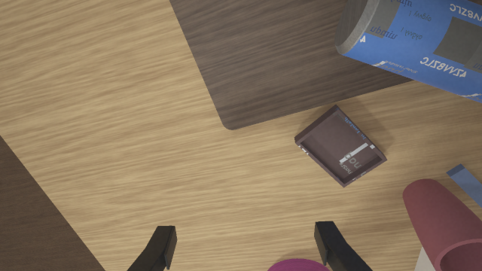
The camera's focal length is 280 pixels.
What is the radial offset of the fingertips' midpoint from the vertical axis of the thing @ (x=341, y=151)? Roughly 8.0 centimeters.
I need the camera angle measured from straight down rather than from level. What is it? Roughly 30°.
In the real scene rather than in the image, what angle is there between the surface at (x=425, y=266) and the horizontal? Roughly 90°.
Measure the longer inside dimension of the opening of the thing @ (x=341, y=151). Roughly 6.5 centimeters.
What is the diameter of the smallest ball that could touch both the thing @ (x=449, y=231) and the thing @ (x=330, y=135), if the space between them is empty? Roughly 4.5 centimeters.
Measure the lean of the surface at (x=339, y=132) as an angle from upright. Roughly 90°.
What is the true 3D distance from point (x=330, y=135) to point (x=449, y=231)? Roughly 11.4 centimeters.
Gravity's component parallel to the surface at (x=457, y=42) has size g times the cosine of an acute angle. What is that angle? Roughly 82°.
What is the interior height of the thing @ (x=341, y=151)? Roughly 0.8 centimeters.
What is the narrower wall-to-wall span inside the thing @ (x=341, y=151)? Roughly 4.2 centimeters.
